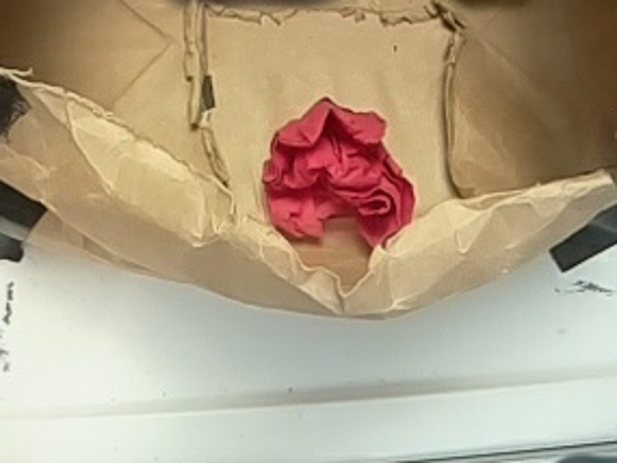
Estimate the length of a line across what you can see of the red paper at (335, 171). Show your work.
Actual size: about 5.3 cm
Edge pixels: (265, 165), (408, 178)
Size in the image = sqrt((408 - 265)^2 + (178 - 165)^2) = 144 px
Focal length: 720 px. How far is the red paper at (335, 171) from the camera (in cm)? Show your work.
Depth = focal length * actual size / size in the image = 720 * 5.3 / 144 = 26.5 cm
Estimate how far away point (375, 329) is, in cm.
28.4
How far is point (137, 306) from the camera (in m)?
0.285
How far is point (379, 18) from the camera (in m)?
0.298
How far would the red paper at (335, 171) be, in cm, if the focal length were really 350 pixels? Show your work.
Depth = focal length * actual size / size in the image = 350 * 5.3 / 144 = 12.9 cm
